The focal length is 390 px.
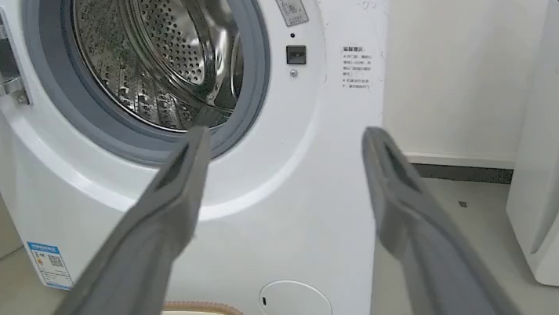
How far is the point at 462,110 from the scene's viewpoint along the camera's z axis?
90.5 cm

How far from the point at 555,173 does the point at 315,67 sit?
47.1 cm

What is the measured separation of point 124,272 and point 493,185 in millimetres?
1067

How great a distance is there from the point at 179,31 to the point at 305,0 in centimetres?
52.6

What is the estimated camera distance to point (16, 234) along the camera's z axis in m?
0.949

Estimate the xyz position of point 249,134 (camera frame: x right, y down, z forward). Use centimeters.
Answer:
(-3.8, -3.0, 49.5)

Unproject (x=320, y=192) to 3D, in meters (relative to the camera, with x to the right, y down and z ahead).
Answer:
(0.051, 0.042, 0.492)

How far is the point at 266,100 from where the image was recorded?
1.531 feet

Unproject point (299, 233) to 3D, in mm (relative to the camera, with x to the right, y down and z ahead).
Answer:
(28, 101, 535)

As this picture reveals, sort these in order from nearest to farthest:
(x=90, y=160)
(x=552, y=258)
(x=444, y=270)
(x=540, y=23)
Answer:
(x=444, y=270), (x=90, y=160), (x=552, y=258), (x=540, y=23)

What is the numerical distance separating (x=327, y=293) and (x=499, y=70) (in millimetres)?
626

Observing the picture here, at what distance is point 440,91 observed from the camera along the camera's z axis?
897 millimetres

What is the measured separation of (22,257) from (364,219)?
2.613ft

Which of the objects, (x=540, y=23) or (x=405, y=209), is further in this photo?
(x=540, y=23)

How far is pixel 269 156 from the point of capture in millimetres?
502

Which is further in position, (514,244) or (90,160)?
(514,244)

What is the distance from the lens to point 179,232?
0.088m

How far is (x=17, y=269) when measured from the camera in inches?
33.39

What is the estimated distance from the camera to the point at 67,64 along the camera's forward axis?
546 mm

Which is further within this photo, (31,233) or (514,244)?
(514,244)

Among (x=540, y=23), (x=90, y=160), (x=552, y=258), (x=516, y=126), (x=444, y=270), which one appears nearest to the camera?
(x=444, y=270)

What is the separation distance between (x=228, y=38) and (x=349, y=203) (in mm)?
478

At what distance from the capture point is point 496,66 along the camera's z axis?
83.6cm
